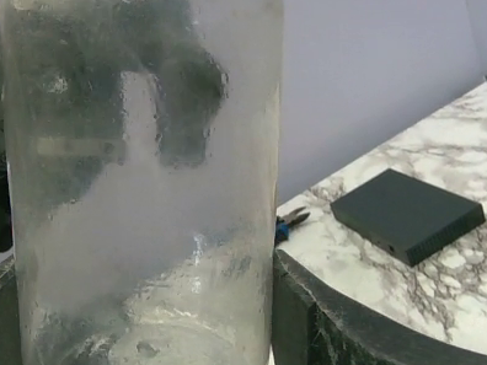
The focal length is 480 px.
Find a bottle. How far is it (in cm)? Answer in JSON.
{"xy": [139, 11], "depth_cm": 9.7}
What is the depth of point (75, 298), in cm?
11.2
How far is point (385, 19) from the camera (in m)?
0.768
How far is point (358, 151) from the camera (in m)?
0.830
